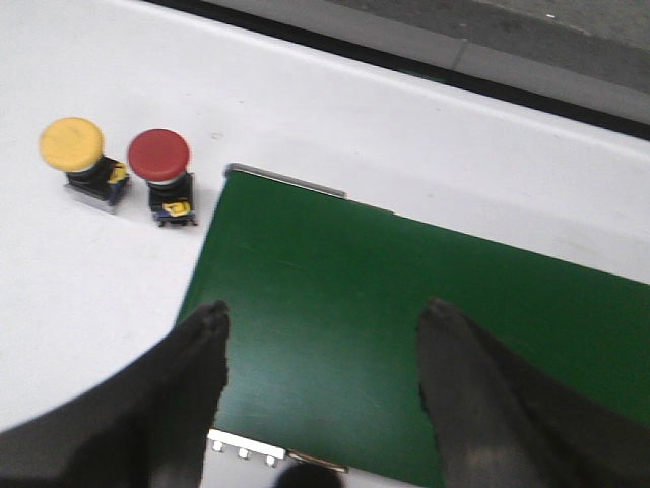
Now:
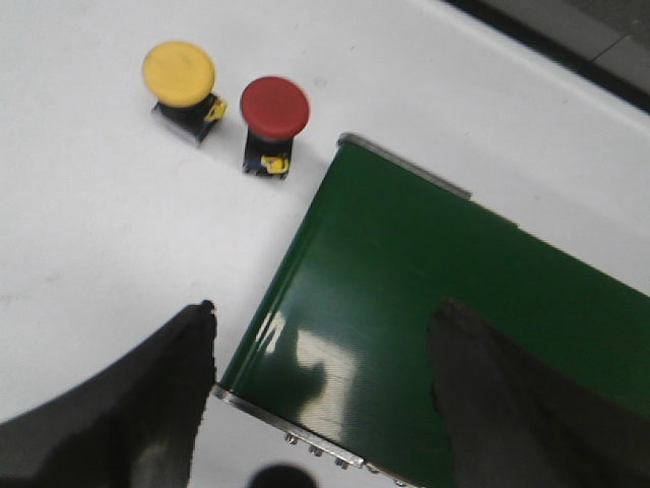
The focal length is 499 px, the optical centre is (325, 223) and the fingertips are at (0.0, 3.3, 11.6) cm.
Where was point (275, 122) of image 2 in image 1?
[159, 166]
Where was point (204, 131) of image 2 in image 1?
[115, 196]
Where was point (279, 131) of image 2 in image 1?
[164, 173]
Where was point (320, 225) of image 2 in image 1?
[218, 252]
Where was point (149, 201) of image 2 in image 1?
[75, 269]
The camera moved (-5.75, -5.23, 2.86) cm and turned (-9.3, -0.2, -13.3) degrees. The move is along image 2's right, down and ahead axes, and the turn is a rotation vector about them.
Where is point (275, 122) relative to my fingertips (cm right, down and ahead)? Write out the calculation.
In image 1: (159, 166)
Lens distortion: small
With the camera's turn undone = (159, 166) rotated by (9.3, 0.2, 13.3) degrees = (182, 44)
Shift in x = 182 − 275 = -93 px
Pixels from centre = 182 − 325 = -143 px
Depth = (focal length × move right − pixels from centre × move ahead) / shift = (499 × (-5.75) − (-143) × 2.86) / (-93) = (-2869.25 − (-408.98)) / (-93) = -2460.27 / (-93) = 26.5 cm
Right of the camera = (x − centre x) × depth / focal length = (275 − 325) × 26.5 / 499 = -2.7 cm
Down from the camera = (y − centre y) × depth / focal length = (122 − 223) × 26.5 / 499 = -5.4 cm
Offset = (right, down, depth) − fingertips = (-2.7, -5.4, 26.5) − (0.0, 3.3, 11.6) = (-2.7, -8.7, 14.9) cm
Would closing now pinch that exact spot? no
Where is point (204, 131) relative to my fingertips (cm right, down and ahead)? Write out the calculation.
In image 1: (115, 196)
Lens distortion: small
With the camera's turn undone = (115, 196) rotated by (9.3, 0.2, 13.3) degrees = (132, 65)
Shift in x = 132 − 204 = -72 px
Pixels from centre = 132 − 325 = -193 px
Depth = (focal length × move right − pixels from centre × move ahead) / shift = (499 × (-5.75) − (-193) × 2.86) / (-72) = (-2869.25 − (-551.98)) / (-72) = -2317.27 / (-72) = 32.2 cm
Right of the camera = (x − centre x) × depth / focal length = (204 − 325) × 32.2 / 499 = -7.8 cm
Down from the camera = (y − centre y) × depth / focal length = (131 − 223) × 32.2 / 499 = -5.9 cm
Offset = (right, down, depth) − fingertips = (-7.8, -5.9, 32.2) − (0.0, 3.3, 11.6) = (-7.8, -9.2, 20.6) cm
Would closing now pinch that exact spot? no
